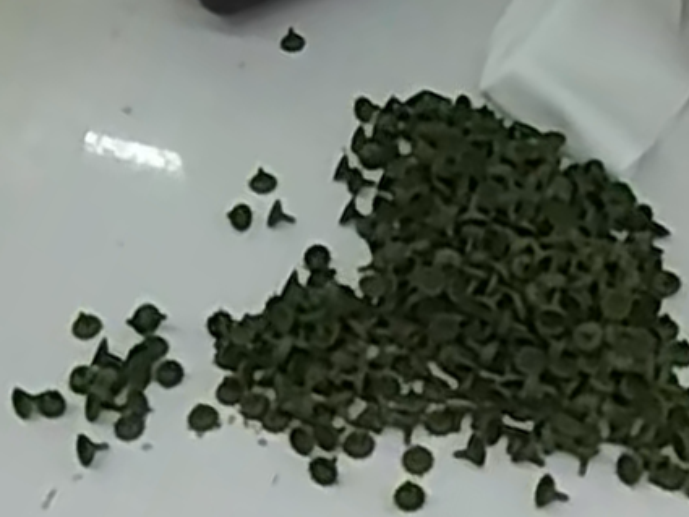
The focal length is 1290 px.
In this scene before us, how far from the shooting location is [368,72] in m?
0.37

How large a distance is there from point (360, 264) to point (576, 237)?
0.175 ft

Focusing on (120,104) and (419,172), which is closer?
(419,172)

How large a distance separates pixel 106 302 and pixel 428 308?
83mm

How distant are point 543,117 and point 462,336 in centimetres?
7.4

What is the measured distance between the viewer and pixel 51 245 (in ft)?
1.13

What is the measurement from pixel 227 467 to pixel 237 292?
0.05 metres

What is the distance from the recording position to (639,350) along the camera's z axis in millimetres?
294

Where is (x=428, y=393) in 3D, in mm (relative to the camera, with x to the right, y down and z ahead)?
(20, 32, 305)

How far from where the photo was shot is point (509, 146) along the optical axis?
0.33 metres

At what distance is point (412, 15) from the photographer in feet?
1.25

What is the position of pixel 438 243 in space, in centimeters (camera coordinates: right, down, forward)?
(2.3, -0.4, 31.6)

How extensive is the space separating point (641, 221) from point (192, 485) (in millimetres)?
130

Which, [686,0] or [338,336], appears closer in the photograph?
[338,336]

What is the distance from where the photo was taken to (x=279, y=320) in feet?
1.02

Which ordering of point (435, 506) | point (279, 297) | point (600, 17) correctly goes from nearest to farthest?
point (435, 506) → point (279, 297) → point (600, 17)

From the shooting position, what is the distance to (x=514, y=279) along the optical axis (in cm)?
30.2

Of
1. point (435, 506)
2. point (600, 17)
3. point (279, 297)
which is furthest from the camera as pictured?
point (600, 17)

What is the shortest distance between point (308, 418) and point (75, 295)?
0.07m

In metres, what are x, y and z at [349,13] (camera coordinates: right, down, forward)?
(0.002, -0.073, 0.385)

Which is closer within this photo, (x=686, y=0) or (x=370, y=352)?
(x=370, y=352)

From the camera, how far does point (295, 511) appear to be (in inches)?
11.44

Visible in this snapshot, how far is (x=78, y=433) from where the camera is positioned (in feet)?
1.00
